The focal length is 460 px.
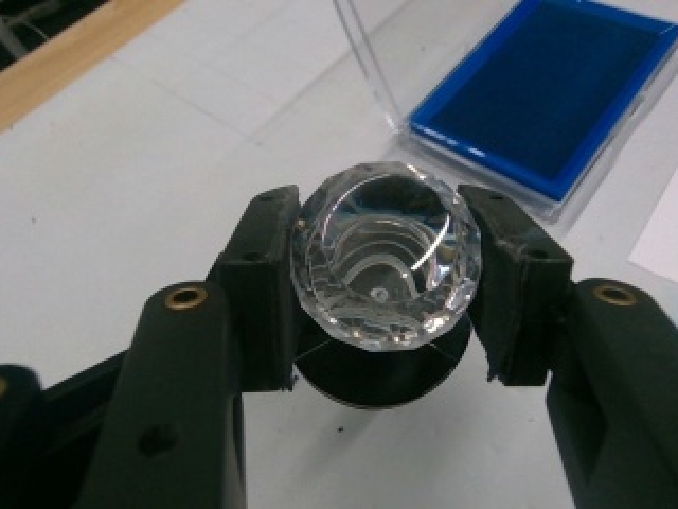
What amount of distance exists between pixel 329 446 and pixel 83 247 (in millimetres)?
162

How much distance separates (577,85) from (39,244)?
0.939 ft

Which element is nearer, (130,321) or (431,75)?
(130,321)

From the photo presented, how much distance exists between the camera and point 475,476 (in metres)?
0.16

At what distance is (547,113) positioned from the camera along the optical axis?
8.56 inches

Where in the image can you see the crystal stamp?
[386,253]

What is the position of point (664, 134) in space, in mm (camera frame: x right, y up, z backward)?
(160, 59, -219)

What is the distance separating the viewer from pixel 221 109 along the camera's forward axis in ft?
0.91

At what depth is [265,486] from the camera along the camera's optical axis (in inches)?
6.58

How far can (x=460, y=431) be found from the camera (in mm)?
167

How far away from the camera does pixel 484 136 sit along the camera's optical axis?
215 millimetres

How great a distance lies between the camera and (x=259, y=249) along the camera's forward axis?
0.273 ft

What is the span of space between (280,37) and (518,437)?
0.893 ft

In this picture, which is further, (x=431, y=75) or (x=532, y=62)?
(x=431, y=75)

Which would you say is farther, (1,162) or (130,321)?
(1,162)

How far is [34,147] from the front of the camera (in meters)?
0.28

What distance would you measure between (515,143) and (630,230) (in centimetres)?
6.3

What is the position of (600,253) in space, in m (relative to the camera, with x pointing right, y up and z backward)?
(0.113, 0.000, -0.193)
